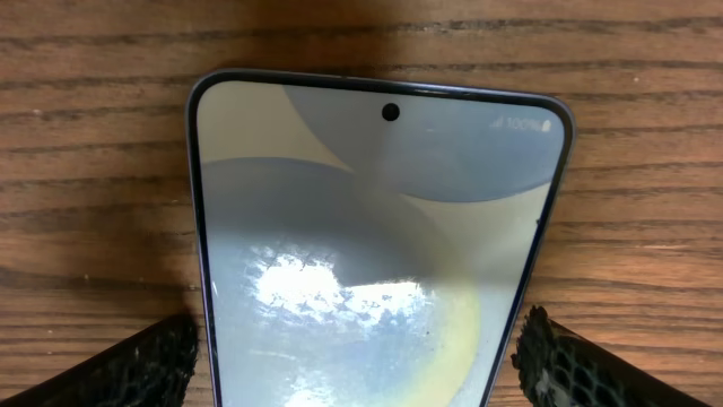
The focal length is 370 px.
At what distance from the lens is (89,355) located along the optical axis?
0.095m

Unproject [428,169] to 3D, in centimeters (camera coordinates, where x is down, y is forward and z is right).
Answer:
(-0.8, 7.8, 1.4)

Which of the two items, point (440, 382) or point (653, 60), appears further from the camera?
point (440, 382)

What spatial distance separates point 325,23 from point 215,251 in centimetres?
5.4

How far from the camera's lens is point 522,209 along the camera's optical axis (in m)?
0.084

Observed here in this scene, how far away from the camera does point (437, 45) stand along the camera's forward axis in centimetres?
7.1

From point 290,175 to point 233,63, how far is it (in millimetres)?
24

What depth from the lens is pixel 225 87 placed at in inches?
2.73

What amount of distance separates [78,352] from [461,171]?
106 millimetres

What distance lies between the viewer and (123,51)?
6.6cm

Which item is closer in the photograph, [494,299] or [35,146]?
[35,146]

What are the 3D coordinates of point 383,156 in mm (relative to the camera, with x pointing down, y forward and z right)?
(-10, 77, 4)

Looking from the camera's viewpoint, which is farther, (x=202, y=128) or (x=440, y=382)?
(x=440, y=382)

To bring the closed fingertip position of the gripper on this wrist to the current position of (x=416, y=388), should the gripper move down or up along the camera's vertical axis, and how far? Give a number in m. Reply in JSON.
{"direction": "down", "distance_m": 0.020}

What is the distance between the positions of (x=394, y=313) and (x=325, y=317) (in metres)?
0.018

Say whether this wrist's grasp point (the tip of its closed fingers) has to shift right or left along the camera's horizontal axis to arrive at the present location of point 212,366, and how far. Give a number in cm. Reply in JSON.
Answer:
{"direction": "left", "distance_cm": 3.9}

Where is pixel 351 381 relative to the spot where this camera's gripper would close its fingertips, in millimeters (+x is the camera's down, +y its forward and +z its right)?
(16, 8, -2)

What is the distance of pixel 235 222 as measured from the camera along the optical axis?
0.081 m

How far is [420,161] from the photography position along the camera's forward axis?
0.077 m

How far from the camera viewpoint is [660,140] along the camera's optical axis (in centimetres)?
8.3

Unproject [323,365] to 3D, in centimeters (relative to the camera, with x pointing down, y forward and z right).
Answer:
(4.4, 10.0, -1.1)

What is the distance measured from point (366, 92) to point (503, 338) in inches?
2.98

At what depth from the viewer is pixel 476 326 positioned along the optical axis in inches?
3.85

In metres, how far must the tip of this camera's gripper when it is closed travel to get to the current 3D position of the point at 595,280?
0.065
